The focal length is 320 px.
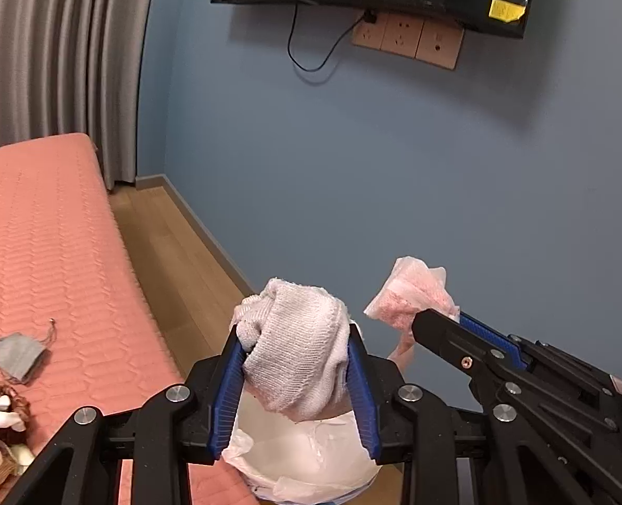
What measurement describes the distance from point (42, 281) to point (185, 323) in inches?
26.92

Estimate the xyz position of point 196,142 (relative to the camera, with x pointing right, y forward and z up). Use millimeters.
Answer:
(-501, 1292, 486)

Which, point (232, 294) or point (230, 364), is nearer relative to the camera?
point (230, 364)

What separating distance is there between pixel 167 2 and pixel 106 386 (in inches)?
66.52

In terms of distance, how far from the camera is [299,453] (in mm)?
504

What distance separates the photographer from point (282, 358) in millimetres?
98

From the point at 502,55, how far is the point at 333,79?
15.69 inches

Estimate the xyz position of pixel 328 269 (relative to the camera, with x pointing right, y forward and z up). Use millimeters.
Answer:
(46, 853, -46)

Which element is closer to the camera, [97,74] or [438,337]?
[438,337]

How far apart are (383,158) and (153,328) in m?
0.53

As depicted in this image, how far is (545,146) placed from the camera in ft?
1.27

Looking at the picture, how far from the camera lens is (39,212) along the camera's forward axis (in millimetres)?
527

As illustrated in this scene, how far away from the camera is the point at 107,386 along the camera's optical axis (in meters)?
0.31

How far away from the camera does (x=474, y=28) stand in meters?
0.36

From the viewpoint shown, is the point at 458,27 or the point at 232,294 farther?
the point at 232,294

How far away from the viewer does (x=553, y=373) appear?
0.398 ft

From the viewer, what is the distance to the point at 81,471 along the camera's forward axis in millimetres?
40

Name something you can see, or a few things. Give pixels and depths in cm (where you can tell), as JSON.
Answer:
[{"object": "balled grey-white sock", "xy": [296, 348], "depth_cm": 9.9}, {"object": "blue wall", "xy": [392, 181], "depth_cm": 63.8}, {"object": "grey mask", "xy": [14, 355]}, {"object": "white-lined trash bin", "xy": [303, 462], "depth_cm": 48.6}, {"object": "tissue", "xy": [410, 293], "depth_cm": 16.3}]
